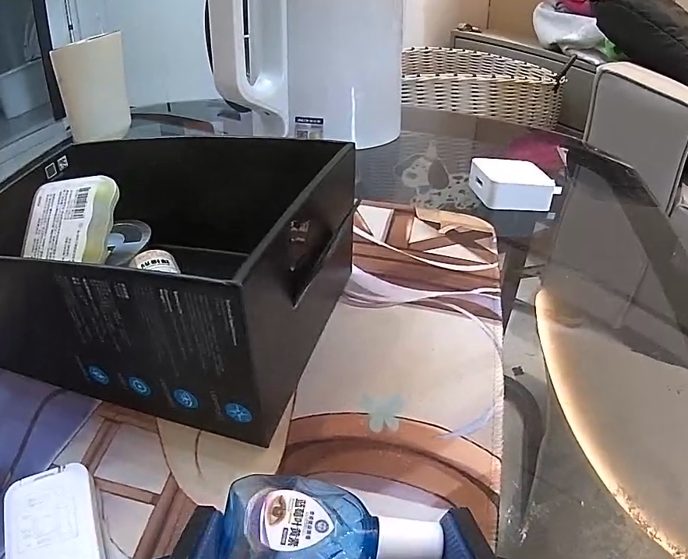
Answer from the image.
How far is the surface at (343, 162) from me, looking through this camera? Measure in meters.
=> 0.202m
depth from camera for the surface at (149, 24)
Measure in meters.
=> 1.690m
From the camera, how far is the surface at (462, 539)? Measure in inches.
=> 3.6in
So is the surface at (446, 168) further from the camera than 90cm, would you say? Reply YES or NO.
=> NO
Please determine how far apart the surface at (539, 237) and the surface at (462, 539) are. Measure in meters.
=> 0.256m
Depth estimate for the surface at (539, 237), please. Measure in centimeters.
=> 30.8cm
